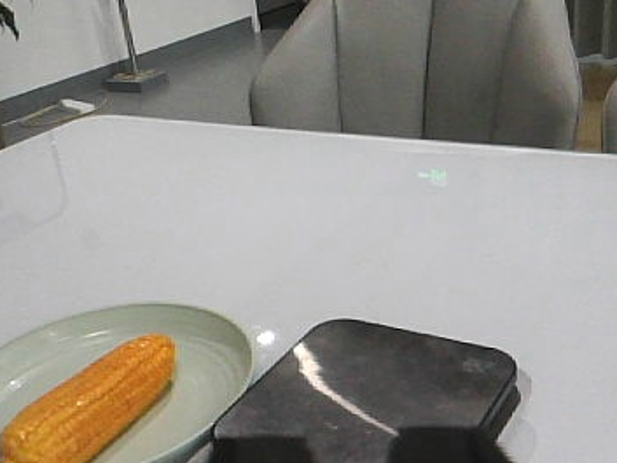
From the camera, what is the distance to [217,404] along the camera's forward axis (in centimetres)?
53.6

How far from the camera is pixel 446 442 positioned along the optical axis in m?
0.105

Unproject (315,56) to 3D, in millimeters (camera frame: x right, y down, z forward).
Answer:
(11, -259, 1287)

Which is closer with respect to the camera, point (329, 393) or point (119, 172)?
point (329, 393)

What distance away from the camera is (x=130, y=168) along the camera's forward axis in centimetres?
101.3

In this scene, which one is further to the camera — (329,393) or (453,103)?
(453,103)

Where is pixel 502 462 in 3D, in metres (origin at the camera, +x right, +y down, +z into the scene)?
(0.023, 0.027, 0.100)

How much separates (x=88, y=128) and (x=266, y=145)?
0.296m

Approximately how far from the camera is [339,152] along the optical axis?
0.983m

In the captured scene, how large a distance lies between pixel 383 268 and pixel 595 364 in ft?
0.684

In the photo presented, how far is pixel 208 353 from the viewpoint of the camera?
1.932ft

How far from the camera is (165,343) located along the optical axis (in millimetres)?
555

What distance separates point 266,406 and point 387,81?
88.7 cm

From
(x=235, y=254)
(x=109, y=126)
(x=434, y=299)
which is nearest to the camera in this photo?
(x=434, y=299)

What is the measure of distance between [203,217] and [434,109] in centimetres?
54.8

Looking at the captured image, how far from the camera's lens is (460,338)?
0.592m

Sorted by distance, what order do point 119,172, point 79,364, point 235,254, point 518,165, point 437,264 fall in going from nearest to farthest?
point 79,364
point 437,264
point 235,254
point 518,165
point 119,172

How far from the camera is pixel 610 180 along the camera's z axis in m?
0.820

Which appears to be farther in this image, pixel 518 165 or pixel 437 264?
pixel 518 165

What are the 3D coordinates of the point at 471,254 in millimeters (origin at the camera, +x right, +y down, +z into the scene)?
(135, 19, 710)

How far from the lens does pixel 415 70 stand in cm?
128.7

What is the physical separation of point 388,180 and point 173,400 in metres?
0.411

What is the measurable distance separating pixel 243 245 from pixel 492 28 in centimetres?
59.8
